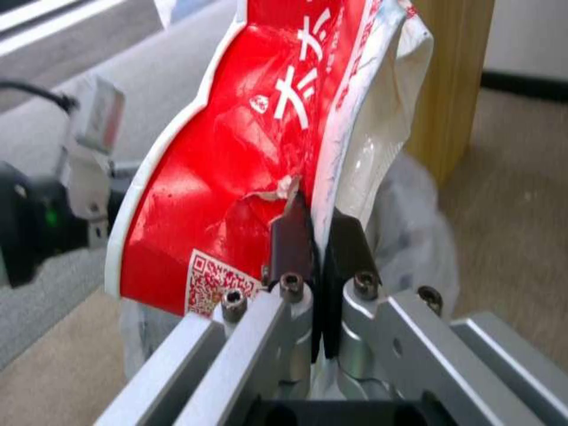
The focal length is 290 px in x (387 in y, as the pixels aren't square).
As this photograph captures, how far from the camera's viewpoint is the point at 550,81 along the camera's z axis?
2.736 ft

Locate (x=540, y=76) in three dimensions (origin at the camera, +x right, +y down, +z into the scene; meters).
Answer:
(0.756, -0.287, 0.851)

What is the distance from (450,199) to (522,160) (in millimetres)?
204

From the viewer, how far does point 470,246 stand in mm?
592

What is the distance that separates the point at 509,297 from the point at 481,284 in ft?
0.140

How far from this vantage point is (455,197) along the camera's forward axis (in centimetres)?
68.2

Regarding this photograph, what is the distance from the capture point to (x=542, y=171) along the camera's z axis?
26.18 inches

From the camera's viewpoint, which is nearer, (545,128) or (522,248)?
(522,248)

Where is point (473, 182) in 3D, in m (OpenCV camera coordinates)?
(0.457, -0.043, 0.697)

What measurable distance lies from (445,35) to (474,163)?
14.79 inches

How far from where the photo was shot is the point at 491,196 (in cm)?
65.8

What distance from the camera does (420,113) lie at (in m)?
0.481

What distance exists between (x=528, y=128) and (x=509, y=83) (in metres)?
0.191

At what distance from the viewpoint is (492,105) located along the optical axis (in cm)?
86.1

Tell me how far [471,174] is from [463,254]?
20.8 cm

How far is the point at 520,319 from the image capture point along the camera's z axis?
0.485m

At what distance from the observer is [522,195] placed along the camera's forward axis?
2.095 feet

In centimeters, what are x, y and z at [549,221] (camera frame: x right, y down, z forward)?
(54.0, 2.4, 58.5)

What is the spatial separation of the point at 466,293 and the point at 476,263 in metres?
0.063
